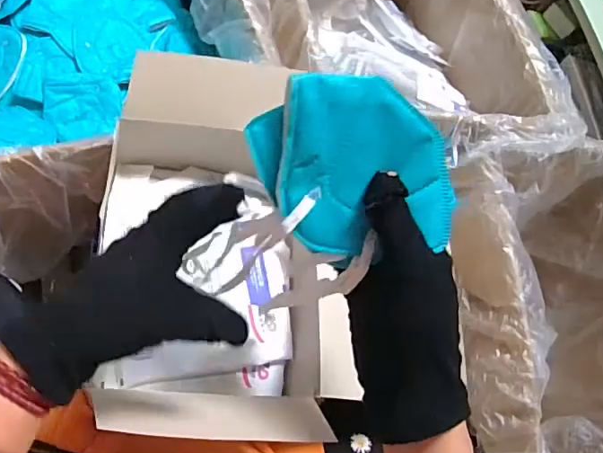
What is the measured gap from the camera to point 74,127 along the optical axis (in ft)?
2.176

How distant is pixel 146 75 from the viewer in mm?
507

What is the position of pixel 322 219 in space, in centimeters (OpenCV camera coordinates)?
(1.3, -0.4, 33.3)

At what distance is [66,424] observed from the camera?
1.511 ft

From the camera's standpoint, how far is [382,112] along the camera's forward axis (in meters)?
0.322

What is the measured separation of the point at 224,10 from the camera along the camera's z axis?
707 mm

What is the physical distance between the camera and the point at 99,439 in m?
0.469

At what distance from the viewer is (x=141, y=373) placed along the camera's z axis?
1.535ft

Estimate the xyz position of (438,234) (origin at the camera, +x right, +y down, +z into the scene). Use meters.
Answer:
(0.089, 0.004, 0.345)

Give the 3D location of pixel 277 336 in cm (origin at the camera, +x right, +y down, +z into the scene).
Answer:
(-2.1, 10.4, 52.4)

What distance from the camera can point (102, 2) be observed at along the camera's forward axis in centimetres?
72.6

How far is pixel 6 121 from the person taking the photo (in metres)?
0.639
